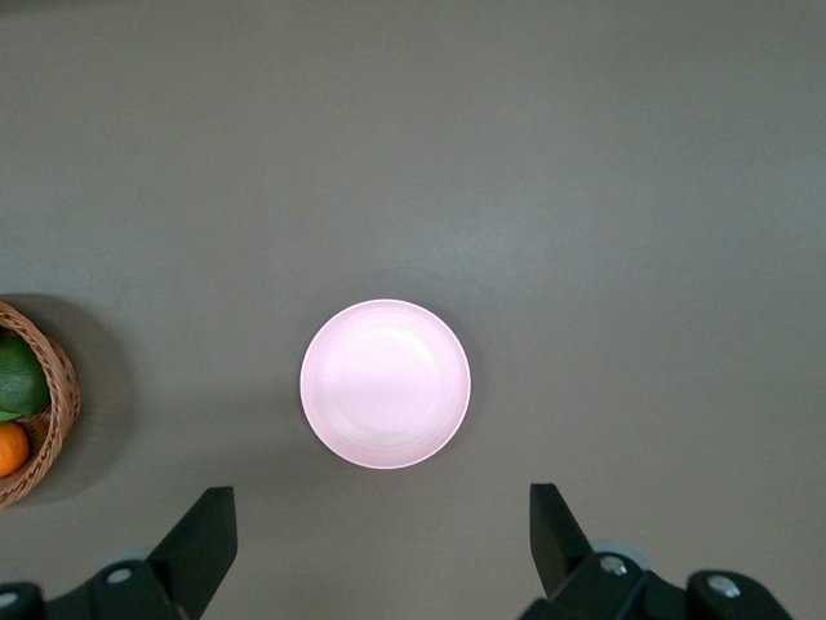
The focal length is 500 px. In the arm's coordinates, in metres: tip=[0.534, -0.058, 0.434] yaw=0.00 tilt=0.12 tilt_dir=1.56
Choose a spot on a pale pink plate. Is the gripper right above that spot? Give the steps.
Pale pink plate: at (385, 371)
Spot straight below the gripper: (403, 362)
Error right in the picture: about -0.022 m
Error up in the picture: about -0.010 m
Picture right, in the arm's axes = (cos(yaw), sin(yaw)) = (cos(0.00), sin(0.00)) = (1.000, 0.000)
Picture up, in the arm's axes = (-sin(yaw), cos(yaw)) = (0.000, 1.000)
Move = error right * picture right + error up * picture up = -0.022 * (1.000, 0.000) + (-0.010) * (0.000, 1.000) = (-0.022, -0.010) m
Target = tip + move = (0.534, -0.058) + (-0.022, -0.010) = (0.512, -0.068) m
Distance to move = sqrt((-0.022)^2 + (-0.010)^2) = 0.024 m
Lined up (within 0.02 m)? 0.024 >= 0.02, so no
